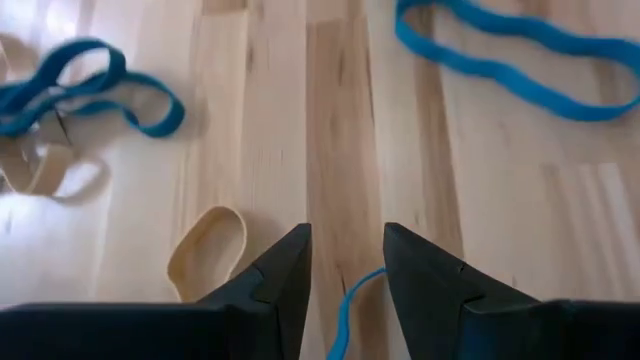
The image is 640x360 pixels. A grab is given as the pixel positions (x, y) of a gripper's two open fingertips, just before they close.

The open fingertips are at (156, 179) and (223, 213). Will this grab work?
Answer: No

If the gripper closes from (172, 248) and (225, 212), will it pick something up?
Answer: No

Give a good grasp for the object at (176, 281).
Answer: [[173, 230], [209, 250]]

